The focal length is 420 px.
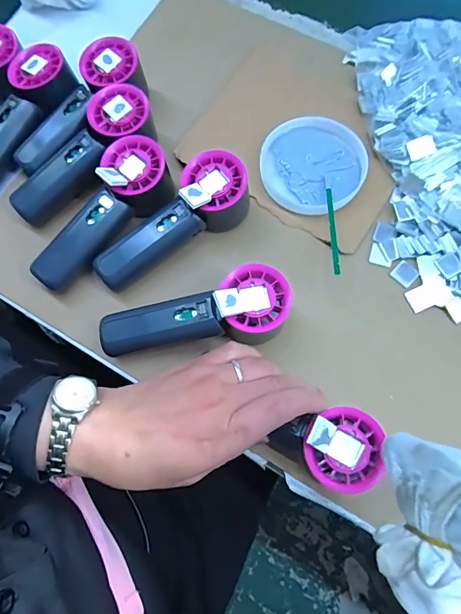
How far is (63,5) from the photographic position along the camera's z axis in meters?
0.492

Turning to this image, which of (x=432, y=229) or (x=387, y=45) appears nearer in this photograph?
(x=432, y=229)

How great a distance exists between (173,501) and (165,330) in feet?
0.632

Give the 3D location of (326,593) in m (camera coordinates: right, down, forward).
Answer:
(0.215, 0.640, 0.942)

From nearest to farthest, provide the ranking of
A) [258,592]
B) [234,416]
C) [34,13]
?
[234,416], [34,13], [258,592]

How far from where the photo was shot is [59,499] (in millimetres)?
302

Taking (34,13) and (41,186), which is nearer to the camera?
(41,186)

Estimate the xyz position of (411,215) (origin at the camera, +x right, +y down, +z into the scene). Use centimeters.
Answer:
(16.9, -8.5, 39.4)

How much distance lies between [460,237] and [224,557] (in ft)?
1.375

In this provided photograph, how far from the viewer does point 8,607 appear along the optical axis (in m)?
0.188

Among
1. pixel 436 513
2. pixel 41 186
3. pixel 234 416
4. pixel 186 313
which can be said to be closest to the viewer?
pixel 436 513

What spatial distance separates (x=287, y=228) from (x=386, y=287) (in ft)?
0.351

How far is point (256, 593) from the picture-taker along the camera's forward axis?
0.946 m

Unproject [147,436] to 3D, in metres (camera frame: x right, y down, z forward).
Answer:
(-0.052, 0.082, 0.267)

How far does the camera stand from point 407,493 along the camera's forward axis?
0.227m

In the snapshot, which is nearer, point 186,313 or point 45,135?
point 186,313

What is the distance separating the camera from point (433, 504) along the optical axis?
208mm

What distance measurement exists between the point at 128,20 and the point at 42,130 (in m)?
0.201

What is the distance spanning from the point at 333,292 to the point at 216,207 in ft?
0.425

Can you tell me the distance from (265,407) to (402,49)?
1.339 ft

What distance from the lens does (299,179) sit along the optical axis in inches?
16.39

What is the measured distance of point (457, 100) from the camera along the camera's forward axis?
0.405m

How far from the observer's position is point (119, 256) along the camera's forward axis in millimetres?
371
